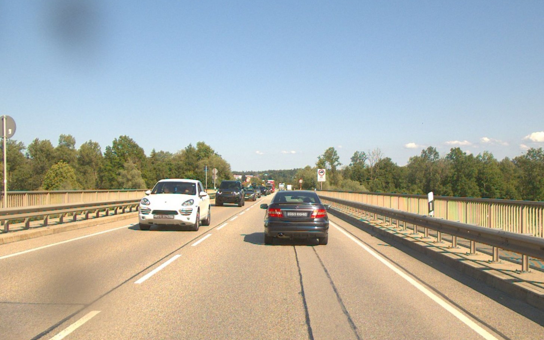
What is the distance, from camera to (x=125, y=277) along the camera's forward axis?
9.85 m

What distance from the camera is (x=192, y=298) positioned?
793cm

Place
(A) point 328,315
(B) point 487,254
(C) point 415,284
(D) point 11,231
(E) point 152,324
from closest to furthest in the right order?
(E) point 152,324, (A) point 328,315, (C) point 415,284, (B) point 487,254, (D) point 11,231

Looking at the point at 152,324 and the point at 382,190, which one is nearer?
the point at 152,324

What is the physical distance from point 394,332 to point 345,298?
184cm

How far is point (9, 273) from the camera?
10069 millimetres

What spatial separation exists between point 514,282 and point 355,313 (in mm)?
2867

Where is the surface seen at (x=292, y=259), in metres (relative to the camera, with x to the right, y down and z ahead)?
(0.42, 1.74, 12.31)

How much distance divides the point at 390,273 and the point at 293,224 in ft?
15.1

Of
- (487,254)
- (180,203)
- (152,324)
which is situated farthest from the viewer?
(180,203)

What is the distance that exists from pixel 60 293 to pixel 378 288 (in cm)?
451

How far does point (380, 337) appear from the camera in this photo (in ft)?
19.7

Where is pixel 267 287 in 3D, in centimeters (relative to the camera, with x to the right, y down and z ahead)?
(-7, 166, 897)

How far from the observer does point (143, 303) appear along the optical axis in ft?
25.3

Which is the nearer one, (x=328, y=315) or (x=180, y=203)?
(x=328, y=315)

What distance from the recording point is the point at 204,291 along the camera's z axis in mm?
8553

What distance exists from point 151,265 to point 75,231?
830cm

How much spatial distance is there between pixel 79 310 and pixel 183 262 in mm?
4417

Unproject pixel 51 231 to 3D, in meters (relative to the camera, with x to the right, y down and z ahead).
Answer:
(-6.37, 1.70, 17.63)

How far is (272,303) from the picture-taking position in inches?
301

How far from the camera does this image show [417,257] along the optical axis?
42.0ft

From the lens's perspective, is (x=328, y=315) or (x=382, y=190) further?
(x=382, y=190)

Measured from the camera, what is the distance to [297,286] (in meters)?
9.07
